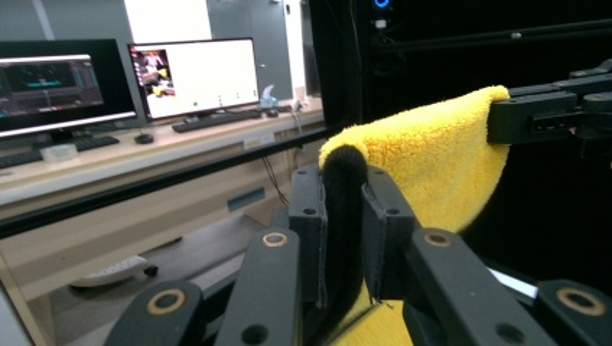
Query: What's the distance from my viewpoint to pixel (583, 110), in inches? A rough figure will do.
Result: 6 inches.
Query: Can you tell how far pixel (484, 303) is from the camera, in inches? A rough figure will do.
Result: 2 inches.
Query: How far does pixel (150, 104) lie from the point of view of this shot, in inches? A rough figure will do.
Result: 59 inches.
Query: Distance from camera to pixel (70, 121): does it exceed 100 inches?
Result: No.
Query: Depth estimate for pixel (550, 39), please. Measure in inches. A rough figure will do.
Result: 36 inches.
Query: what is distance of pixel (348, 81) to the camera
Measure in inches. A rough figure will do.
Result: 55 inches.
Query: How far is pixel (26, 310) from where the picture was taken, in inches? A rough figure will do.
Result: 42 inches.
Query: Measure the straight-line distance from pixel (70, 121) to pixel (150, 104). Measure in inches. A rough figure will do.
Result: 13 inches.
